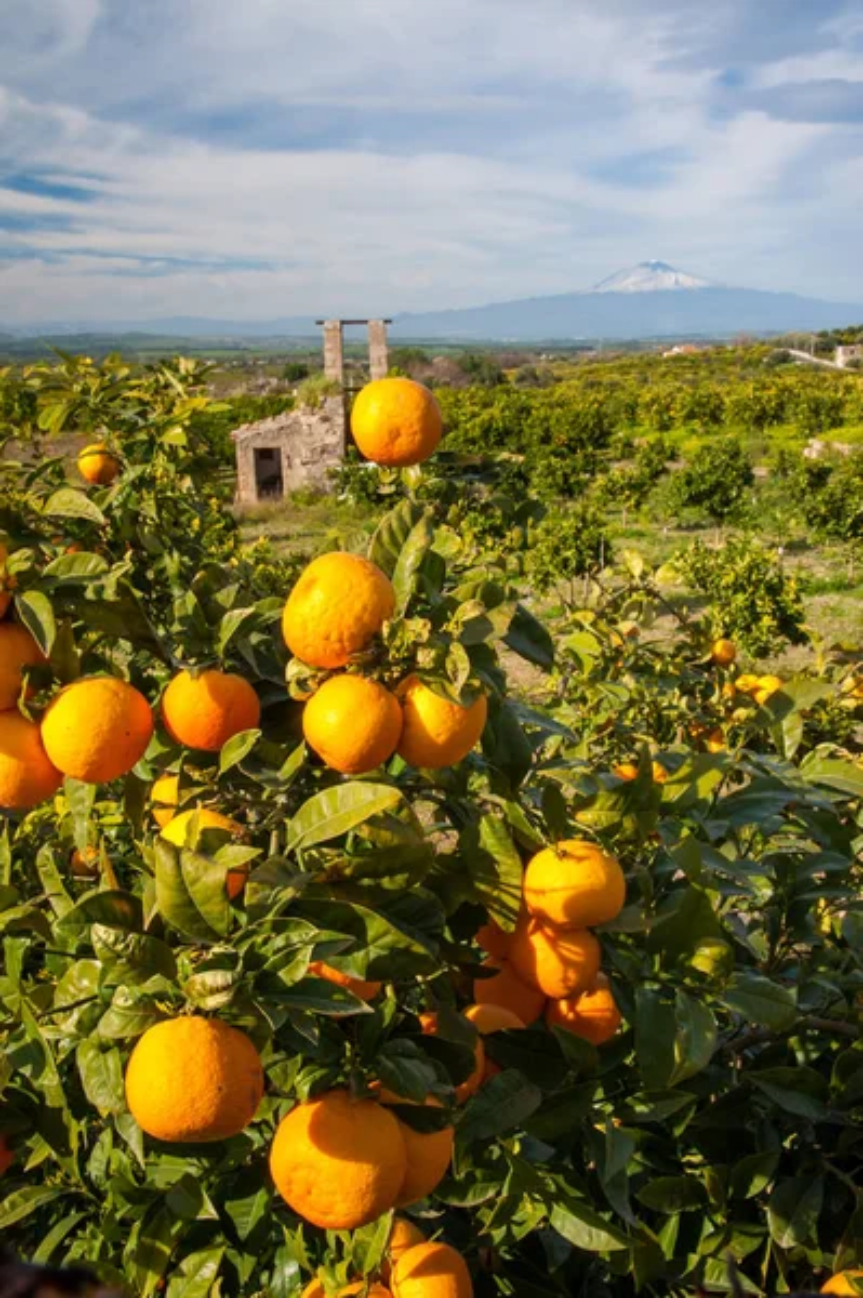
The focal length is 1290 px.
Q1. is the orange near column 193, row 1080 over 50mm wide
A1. yes

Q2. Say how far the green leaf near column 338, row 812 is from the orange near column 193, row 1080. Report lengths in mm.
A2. Just about 189mm.

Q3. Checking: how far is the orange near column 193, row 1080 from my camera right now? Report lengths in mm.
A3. I'd estimate 742mm.

